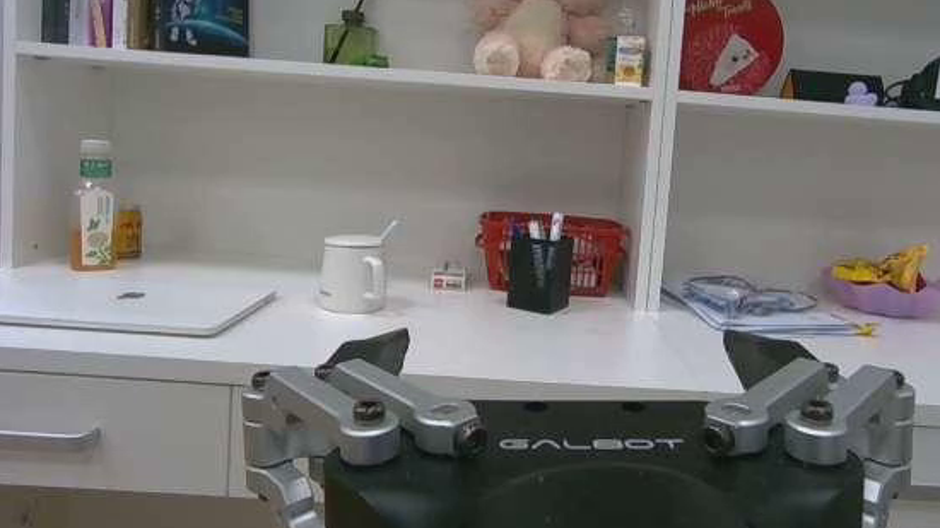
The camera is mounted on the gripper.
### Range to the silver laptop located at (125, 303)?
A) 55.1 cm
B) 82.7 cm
B)

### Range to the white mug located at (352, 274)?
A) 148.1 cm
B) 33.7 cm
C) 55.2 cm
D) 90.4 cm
D)

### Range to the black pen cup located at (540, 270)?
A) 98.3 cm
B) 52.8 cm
A)

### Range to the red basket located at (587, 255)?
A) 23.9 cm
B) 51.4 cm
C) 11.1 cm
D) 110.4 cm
D)

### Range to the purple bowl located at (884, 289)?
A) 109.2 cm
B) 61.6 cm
A)

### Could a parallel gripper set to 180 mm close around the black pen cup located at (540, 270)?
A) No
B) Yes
B)

